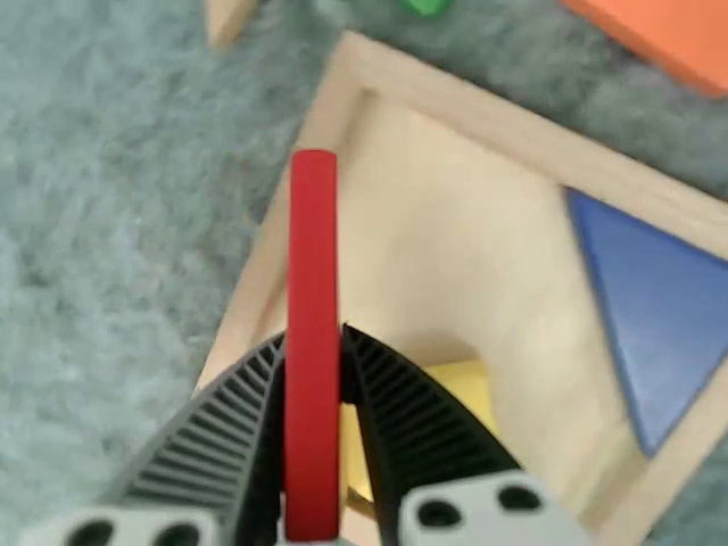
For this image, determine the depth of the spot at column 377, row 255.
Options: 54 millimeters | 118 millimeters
118 millimeters
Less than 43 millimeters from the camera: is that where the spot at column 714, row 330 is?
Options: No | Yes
No
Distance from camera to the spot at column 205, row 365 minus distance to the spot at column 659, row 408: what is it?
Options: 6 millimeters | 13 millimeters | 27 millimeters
27 millimeters
